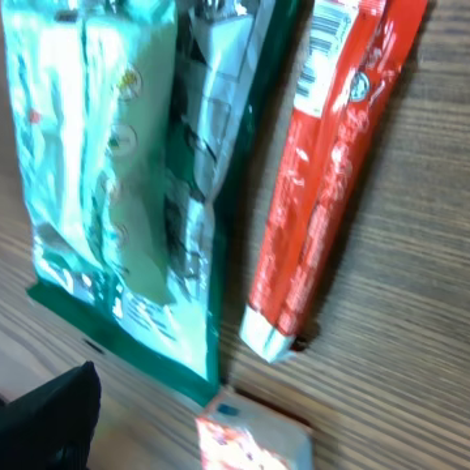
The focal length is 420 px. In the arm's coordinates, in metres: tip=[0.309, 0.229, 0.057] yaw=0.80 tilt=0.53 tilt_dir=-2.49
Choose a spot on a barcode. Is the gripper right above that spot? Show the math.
Barcode: pixel (332, 20)
Where the gripper would land: (391, 274)
Gap right in the picture ≈ -0.022 m
Gap up in the picture ≈ 0.082 m
Picture right, in the arm's axes = (cos(yaw), sin(yaw)) = (cos(0.80), sin(0.80)) = (0.697, 0.717)
Picture up, in the arm's axes = (-sin(yaw), cos(yaw)) = (-0.717, 0.697)
Move = gap right * picture right + gap up * picture up = -0.022 * (0.697, 0.717) + 0.082 * (-0.717, 0.697) = (-0.074, 0.041) m
New position = tip + move = (0.309, 0.229) + (-0.074, 0.041) = (0.235, 0.270) m
Length of the move = sqrt((-0.074)^2 + 0.041^2) = 0.085 m
Lined up (within 0.02 m)? 0.085 >= 0.02, so no
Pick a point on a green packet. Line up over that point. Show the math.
Green packet: pixel (141, 76)
Where the gripper would land: (391, 274)
Gap right in the picture ≈ -0.077 m
Gap up in the picture ≈ 0.066 m
Picture right, in the arm's axes = (cos(yaw), sin(yaw)) = (cos(0.80), sin(0.80)) = (0.697, 0.717)
Picture up, in the arm's axes = (-sin(yaw), cos(yaw)) = (-0.717, 0.697)
Move = gap right * picture right + gap up * picture up = -0.077 * (0.697, 0.717) + 0.066 * (-0.717, 0.697) = (-0.101, -0.009) m
New position = tip + move = (0.309, 0.229) + (-0.101, -0.009) = (0.208, 0.220) m
Length of the move = sqrt((-0.101)^2 + (-0.009)^2) = 0.101 m
Lined up before moving (within 0.02 m)? 0.101 >= 0.02, so no
